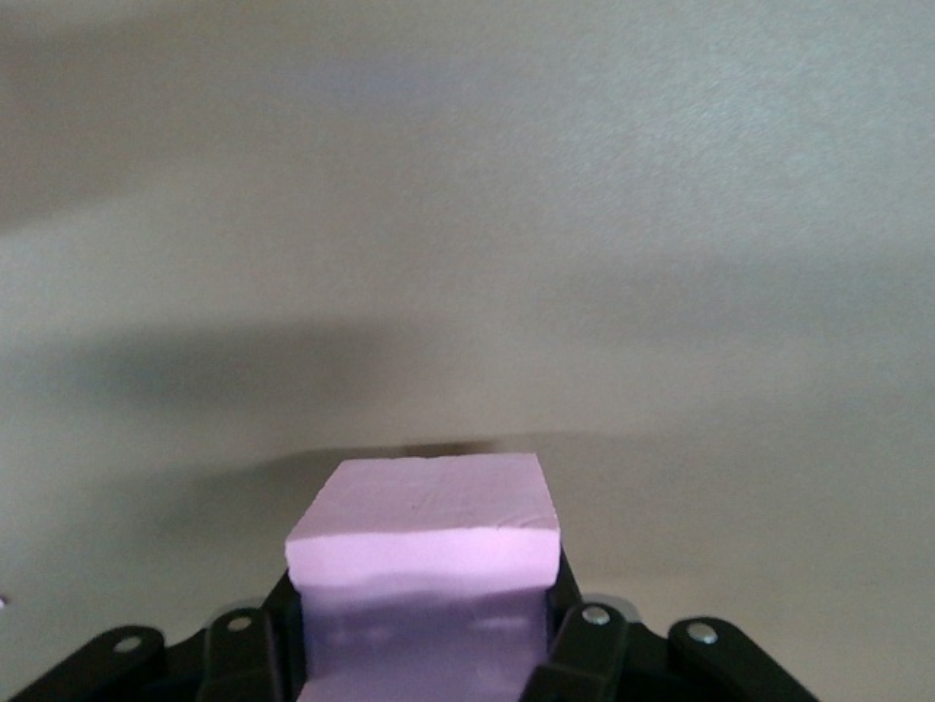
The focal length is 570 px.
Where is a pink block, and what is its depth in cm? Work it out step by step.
Pixel: (424, 559)
Endpoints: (291, 578), (554, 578)
Apparent size = 554 - 291 = 263 px
Actual size: about 6.0 cm
Depth = focal length * actual size / apparent size = 570 * 6.0 / 263 = 13.0 cm
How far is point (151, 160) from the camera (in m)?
0.192
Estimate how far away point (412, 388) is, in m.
0.207
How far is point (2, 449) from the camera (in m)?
0.211
